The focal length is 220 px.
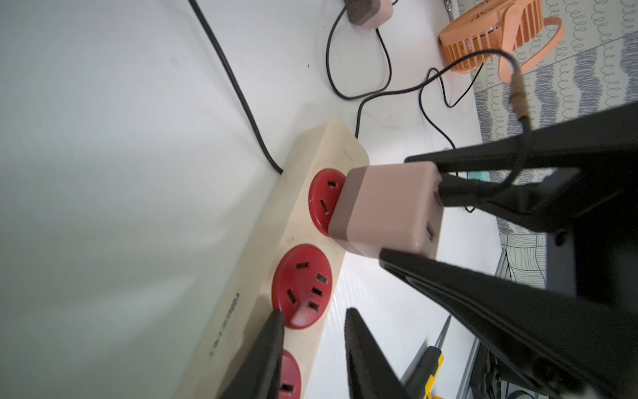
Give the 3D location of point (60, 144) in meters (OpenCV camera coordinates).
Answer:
(-0.089, -0.016, 0.078)

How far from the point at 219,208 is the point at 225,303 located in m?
0.04

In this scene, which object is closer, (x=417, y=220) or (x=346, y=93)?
(x=417, y=220)

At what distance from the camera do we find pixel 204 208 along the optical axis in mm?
107

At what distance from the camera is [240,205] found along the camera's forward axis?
119 mm

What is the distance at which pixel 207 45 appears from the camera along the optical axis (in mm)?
115

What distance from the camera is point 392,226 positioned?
10.4 cm

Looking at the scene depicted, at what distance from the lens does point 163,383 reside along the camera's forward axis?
0.298ft

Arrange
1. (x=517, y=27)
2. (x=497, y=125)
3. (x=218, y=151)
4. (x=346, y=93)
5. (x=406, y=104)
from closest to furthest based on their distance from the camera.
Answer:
1. (x=218, y=151)
2. (x=346, y=93)
3. (x=406, y=104)
4. (x=517, y=27)
5. (x=497, y=125)

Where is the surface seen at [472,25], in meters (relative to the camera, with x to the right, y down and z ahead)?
(0.228, -0.229, 0.323)

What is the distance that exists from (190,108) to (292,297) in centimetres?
9.5

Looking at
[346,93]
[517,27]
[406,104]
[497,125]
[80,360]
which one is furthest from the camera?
[497,125]

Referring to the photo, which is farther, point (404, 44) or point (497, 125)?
point (497, 125)

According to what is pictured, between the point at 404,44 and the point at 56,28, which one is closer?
the point at 56,28

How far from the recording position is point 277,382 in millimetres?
81

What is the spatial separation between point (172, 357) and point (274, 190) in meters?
0.09

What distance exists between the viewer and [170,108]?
101 millimetres

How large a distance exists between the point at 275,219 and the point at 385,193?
5.7 centimetres

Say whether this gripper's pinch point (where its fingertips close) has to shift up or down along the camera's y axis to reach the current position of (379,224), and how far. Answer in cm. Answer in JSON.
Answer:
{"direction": "up", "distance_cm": 3.7}

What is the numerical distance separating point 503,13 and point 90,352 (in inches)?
19.19

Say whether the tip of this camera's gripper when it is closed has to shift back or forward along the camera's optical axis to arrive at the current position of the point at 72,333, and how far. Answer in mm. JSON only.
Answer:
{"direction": "back", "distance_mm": 19}

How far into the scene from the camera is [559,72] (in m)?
0.44

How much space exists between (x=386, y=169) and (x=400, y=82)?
0.19 meters

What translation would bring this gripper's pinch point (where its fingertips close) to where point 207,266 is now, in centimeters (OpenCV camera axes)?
(-5.1, -1.9, 1.1)

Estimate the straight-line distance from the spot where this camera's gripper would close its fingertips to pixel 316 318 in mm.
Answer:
12

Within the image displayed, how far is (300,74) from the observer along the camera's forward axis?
157mm

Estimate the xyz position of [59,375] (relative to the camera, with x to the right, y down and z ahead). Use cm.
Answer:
(-8.4, 5.6, 7.3)
